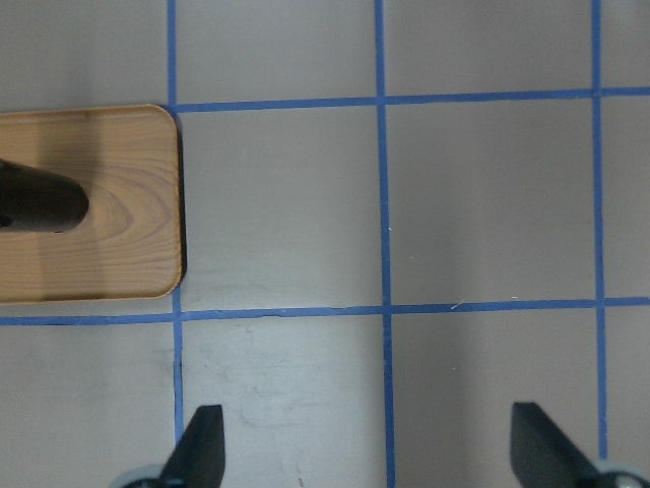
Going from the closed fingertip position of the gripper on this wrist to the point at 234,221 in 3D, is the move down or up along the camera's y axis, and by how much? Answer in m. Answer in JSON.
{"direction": "up", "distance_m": 0.084}

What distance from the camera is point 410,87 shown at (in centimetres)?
53.8

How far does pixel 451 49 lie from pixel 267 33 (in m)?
0.212

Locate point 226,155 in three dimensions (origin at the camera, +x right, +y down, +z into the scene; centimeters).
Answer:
(-11.8, -10.2, 54.2)

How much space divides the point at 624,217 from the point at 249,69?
460mm

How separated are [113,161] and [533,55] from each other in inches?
19.59

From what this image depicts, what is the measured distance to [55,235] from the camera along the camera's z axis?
0.544 meters

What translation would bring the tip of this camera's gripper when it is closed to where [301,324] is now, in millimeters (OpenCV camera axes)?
(-44, 35, 379)

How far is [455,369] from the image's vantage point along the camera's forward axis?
0.535 meters

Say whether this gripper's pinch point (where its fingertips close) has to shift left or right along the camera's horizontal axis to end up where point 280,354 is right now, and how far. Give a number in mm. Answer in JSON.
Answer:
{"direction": "left", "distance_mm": 68}

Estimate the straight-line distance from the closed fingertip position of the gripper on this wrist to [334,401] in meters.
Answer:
0.397

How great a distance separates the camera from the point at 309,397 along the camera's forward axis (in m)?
0.538

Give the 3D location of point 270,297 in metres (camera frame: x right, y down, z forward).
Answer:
(-0.068, 0.062, 0.540)

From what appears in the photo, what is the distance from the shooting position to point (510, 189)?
535 millimetres

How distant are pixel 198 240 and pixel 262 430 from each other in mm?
230

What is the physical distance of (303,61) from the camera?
0.541m

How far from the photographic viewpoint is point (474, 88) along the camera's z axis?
1.760 feet

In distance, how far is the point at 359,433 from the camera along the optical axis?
0.537m

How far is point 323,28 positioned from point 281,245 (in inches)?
9.99

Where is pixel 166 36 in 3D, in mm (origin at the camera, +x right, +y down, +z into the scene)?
(-190, -240, 545)

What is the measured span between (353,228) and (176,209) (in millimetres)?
205

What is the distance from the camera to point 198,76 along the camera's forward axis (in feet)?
1.783
